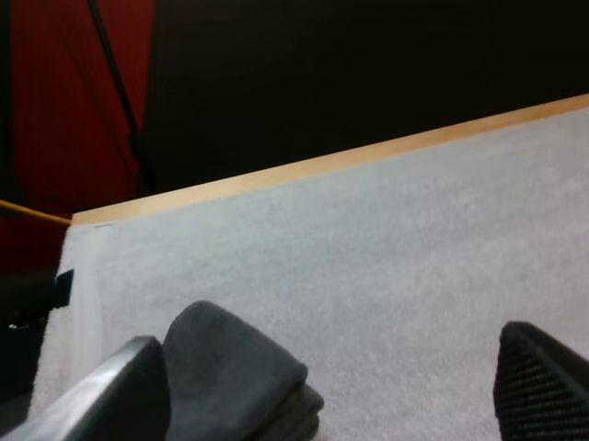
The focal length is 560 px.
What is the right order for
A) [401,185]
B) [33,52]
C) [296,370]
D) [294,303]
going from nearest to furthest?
1. [296,370]
2. [294,303]
3. [401,185]
4. [33,52]

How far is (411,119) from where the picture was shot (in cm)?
111.4

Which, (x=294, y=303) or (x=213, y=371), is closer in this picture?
(x=213, y=371)

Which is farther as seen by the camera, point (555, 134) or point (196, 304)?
point (555, 134)

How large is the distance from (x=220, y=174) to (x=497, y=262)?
2.457 feet

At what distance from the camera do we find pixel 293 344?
0.588m

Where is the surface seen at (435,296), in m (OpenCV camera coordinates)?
(0.142, 0.072, 0.613)

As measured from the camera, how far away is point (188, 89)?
1179mm

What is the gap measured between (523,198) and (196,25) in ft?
2.385

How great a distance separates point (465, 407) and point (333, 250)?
0.267m

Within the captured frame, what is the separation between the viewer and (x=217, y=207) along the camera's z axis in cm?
82.8

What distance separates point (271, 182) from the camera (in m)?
0.868

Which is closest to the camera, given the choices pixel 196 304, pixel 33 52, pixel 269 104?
pixel 196 304

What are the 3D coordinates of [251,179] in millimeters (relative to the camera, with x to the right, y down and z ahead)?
(-86, -81, 887)

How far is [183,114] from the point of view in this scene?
47.37 inches

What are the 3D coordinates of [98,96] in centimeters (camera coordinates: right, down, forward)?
(-41.6, -26.9, 113.1)

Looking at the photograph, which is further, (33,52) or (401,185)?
(33,52)

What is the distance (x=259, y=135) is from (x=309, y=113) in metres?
0.118

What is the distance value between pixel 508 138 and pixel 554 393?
2.765 feet

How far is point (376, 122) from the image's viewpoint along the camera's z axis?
1.146 m

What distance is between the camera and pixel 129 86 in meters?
1.165

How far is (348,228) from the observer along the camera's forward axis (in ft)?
2.421

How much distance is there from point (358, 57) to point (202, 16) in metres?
0.316
